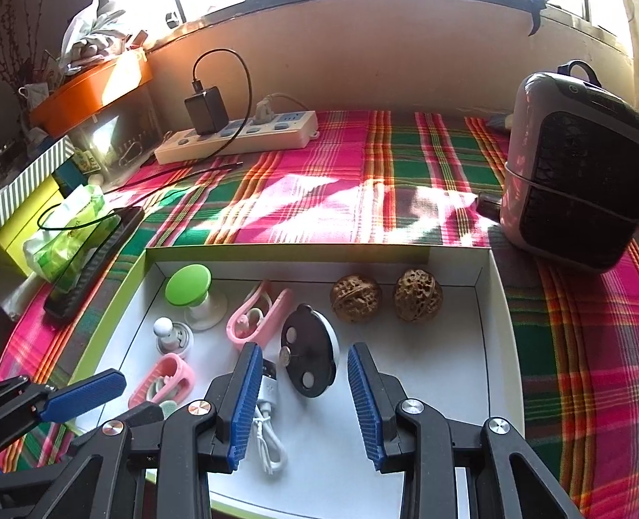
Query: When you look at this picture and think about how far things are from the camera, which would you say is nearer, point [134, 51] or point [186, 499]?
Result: point [186, 499]
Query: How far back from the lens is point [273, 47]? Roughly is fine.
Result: about 390 millimeters
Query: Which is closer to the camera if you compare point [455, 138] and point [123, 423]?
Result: point [123, 423]
